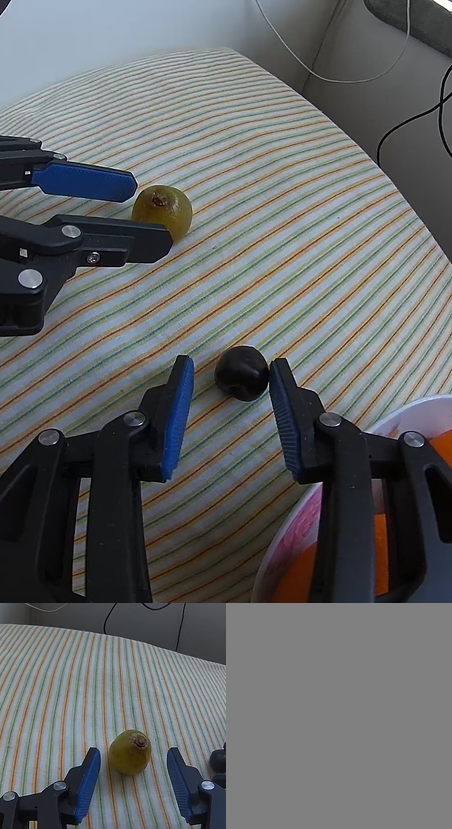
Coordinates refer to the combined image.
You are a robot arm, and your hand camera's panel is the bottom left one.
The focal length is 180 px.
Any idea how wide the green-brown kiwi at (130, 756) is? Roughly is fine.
About 3 cm.
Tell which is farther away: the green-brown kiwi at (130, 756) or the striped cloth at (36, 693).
The farther one is the striped cloth.
